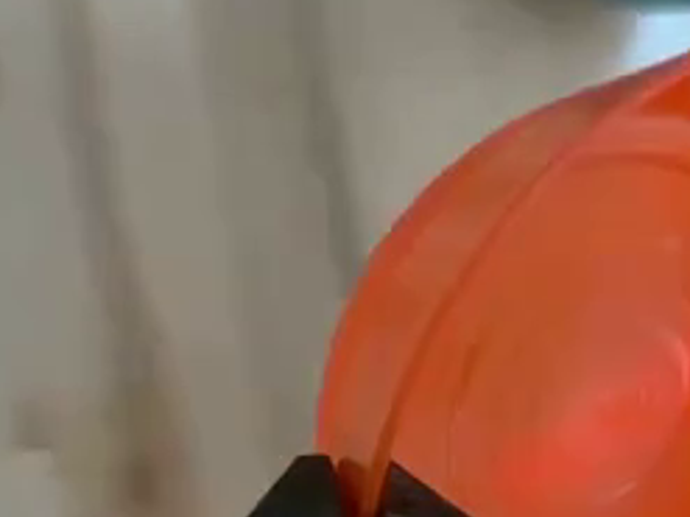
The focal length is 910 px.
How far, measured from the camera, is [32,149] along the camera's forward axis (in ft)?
1.207

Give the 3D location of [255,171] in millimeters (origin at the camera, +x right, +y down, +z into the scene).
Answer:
(-40, -37, 407)

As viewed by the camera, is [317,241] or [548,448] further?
[317,241]

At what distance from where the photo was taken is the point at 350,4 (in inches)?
10.42

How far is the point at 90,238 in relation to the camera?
0.369 meters

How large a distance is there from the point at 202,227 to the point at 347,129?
0.150 m

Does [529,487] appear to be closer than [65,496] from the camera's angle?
Yes

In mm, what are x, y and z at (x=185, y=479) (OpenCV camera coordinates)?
(-65, 90, 363)

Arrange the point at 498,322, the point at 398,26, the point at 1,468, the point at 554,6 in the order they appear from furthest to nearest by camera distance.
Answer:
the point at 1,468 → the point at 554,6 → the point at 398,26 → the point at 498,322

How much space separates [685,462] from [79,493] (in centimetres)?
25.4

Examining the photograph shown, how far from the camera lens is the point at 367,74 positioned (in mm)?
262

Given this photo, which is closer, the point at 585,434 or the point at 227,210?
the point at 585,434

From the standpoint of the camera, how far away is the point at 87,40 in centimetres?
38.8

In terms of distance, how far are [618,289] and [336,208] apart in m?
0.278

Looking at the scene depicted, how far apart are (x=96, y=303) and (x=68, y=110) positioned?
0.266ft

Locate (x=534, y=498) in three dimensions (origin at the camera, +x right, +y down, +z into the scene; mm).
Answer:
(31, 39, 149)

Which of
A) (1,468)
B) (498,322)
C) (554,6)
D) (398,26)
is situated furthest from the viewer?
(1,468)

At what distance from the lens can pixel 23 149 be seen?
0.366 metres

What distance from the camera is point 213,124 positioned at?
1.325 ft

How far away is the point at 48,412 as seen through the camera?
34.6 centimetres

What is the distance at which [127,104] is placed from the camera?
38.9 cm

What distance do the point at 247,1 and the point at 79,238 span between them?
13.7cm

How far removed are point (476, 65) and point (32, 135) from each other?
0.188 m
